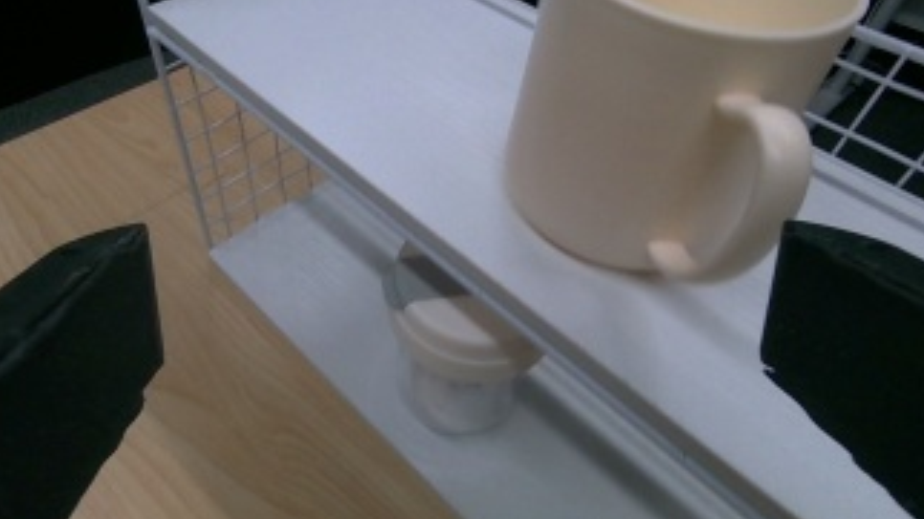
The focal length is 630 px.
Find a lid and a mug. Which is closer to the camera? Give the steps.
Lid: pixel (457, 336), depth ≈ 26.7 cm
Mug: pixel (701, 4), depth ≈ 21.2 cm
Comparison: 21.2 < 26.7
Closer: mug
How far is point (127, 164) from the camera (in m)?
0.521
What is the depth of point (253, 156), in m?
0.534
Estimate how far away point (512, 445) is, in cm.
34.9
